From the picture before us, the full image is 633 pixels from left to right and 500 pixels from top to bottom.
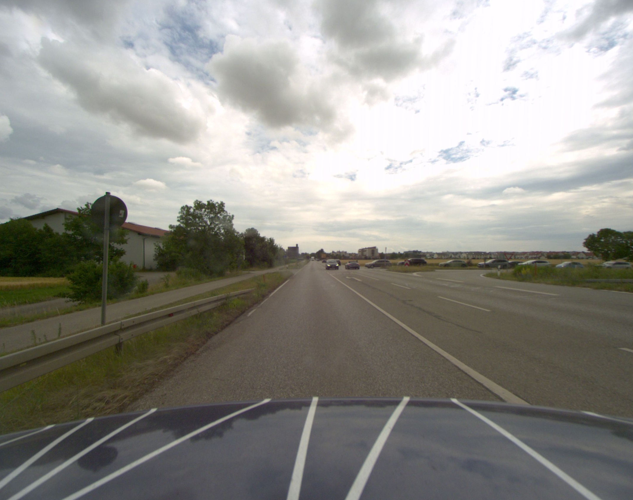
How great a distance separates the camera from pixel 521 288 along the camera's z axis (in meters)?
13.2

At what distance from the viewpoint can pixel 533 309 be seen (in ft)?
26.2

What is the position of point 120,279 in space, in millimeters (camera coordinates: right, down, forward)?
(-9501, 1431, 12953)

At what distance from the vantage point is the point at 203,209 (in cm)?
2941

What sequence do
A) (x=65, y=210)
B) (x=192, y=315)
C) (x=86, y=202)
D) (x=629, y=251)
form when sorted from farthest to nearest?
(x=629, y=251), (x=65, y=210), (x=86, y=202), (x=192, y=315)

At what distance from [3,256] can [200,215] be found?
84.6 feet

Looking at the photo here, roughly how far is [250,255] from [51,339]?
155 feet

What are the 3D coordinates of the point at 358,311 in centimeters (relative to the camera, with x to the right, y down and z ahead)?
(132, 197, 846)

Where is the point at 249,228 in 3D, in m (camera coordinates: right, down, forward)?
(-13.47, -4.19, 54.44)

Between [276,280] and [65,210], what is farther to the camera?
[65,210]

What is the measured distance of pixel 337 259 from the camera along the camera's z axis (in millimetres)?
65264

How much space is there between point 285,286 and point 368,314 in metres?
9.53

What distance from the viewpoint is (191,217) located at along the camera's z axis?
2865 cm

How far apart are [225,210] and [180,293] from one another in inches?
656

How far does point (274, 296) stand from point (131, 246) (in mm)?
42393

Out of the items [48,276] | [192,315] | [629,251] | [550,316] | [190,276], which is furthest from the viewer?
[629,251]

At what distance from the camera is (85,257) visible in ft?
112

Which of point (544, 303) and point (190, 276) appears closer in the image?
point (544, 303)

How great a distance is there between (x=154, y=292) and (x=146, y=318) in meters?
9.40

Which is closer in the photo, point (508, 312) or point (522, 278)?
point (508, 312)

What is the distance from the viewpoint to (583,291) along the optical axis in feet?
37.8

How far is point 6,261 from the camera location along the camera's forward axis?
104ft

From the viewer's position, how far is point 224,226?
1195 inches
